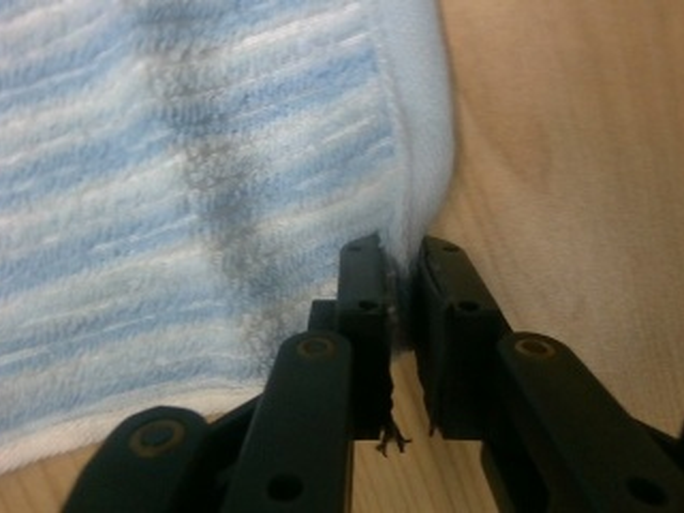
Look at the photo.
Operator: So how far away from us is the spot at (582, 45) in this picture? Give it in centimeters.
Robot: 9.8cm
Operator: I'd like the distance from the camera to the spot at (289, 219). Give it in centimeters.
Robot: 9.2cm
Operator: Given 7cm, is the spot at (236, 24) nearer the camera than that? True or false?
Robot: False
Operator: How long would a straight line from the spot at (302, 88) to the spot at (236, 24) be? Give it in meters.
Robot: 0.028m
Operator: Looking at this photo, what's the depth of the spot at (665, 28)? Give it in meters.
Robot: 0.096m
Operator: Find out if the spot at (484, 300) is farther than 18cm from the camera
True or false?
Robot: False
